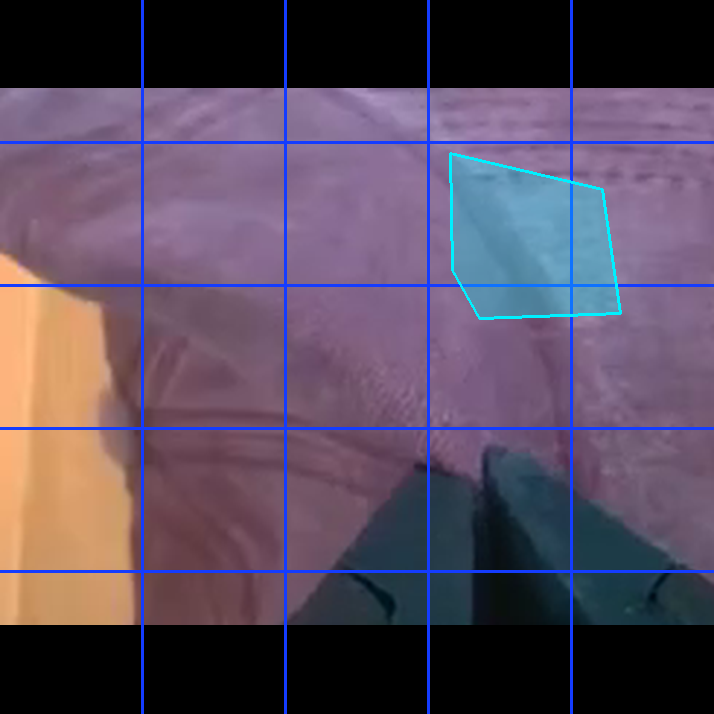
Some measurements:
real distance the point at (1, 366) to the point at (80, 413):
20 millimeters
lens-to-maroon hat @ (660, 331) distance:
113 millimeters
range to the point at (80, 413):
217 millimeters
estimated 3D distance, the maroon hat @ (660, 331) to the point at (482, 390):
24 millimeters
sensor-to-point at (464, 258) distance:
112 millimeters
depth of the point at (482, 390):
107 millimeters
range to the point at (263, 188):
114 millimeters
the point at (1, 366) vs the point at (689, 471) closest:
The point at (689, 471)
